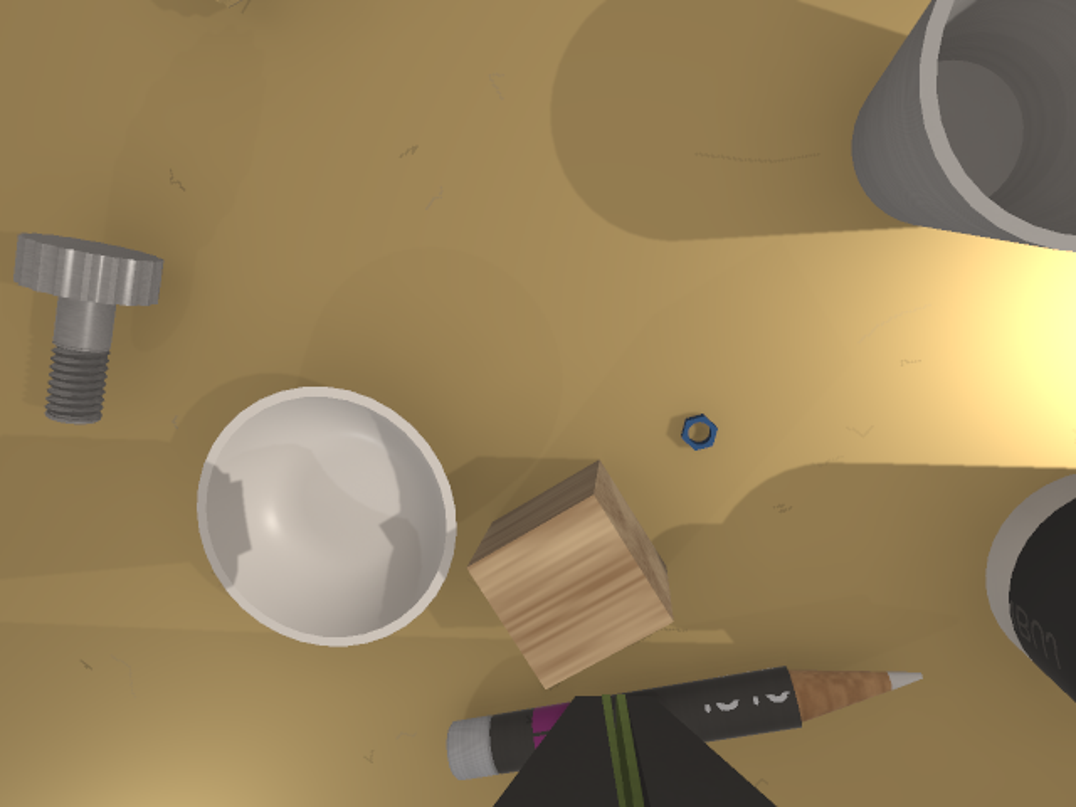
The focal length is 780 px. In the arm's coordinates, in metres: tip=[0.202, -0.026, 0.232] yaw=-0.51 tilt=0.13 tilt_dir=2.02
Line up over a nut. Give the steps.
Nut: pixel (701, 443)
Spot straight below the gripper: (621, 489)
Error right in the image ~ 0.025 m
Error up in the image ~ 0.016 m
Image right, in the arm's axes = (cos(yaw), sin(yaw)) = (cos(-0.51), sin(-0.51)) = (0.873, -0.488)
Image up, in the arm's axes = (-sin(yaw), cos(yaw)) = (0.488, 0.873)
Move = error right * image right + error up * image up = 0.025 * (0.873, -0.488) + 0.016 * (0.488, 0.873) = (0.030, 0.002) m
Target = tip + move = (0.202, -0.026) + (0.030, 0.002) = (0.232, -0.024) m
Length of the move = sqrt(0.030**2 + 0.002**2) = 0.030 m
Lined up before the move (within 0.02 m)? 0.030 >= 0.02, so no
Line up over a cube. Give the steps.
Cube: pixel (572, 575)
Spot straight below the gripper: (621, 489)
Error right in the image ~ -0.012 m
Error up in the image ~ -0.013 m
Image right, in the arm's axes = (cos(yaw), sin(yaw)) = (cos(-0.51), sin(-0.51)) = (0.873, -0.488)
Image up, in the arm's axes = (-sin(yaw), cos(yaw)) = (0.488, 0.873)
Move = error right * image right + error up * image up = -0.012 * (0.873, -0.488) + (-0.013) * (0.488, 0.873) = (-0.017, -0.005) m
Target = tip + move = (0.202, -0.026) + (-0.017, -0.005) = (0.185, -0.031) m
Length of the move = sqrt((-0.017)**2 + (-0.005)**2) = 0.018 m
Lined up before the move (within 0.02 m)? 0.018 < 0.02, so yes
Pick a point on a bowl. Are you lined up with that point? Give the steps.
Bowl: pixel (327, 516)
Spot straight below the gripper: (621, 489)
Error right in the image ~ -0.096 m
Error up in the image ~ -0.011 m
Image right, in the arm's axes = (cos(yaw), sin(yaw)) = (cos(-0.51), sin(-0.51)) = (0.873, -0.488)
Image up, in the arm's axes = (-sin(yaw), cos(yaw)) = (0.488, 0.873)
Move = error right * image right + error up * image up = -0.096 * (0.873, -0.488) + (-0.011) * (0.488, 0.873) = (-0.089, 0.037) m
Target = tip + move = (0.202, -0.026) + (-0.089, 0.037) = (0.113, 0.011) m
Length of the move = sqrt((-0.089)**2 + 0.037**2) = 0.096 m
Lined up (within 0.02 m)? 0.096 >= 0.02, so no
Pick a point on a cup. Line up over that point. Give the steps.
Cup: pixel (984, 120)
Spot straight below the gripper: (621, 489)
Error right in the image ~ 0.098 m
Error up in the image ~ 0.110 m
Image right, in the arm's axes = (cos(yaw), sin(yaw)) = (cos(-0.51), sin(-0.51)) = (0.873, -0.488)
Image up, in the arm's axes = (-sin(yaw), cos(yaw)) = (0.488, 0.873)
Move = error right * image right + error up * image up = 0.098 * (0.873, -0.488) + 0.110 * (0.488, 0.873) = (0.139, 0.048) m
Target = tip + move = (0.202, -0.026) + (0.139, 0.048) = (0.341, 0.022) m
Length of the move = sqrt(0.139**2 + 0.048**2) = 0.147 m
Lined up before the move (within 0.02 m)? 0.147 >= 0.02, so no
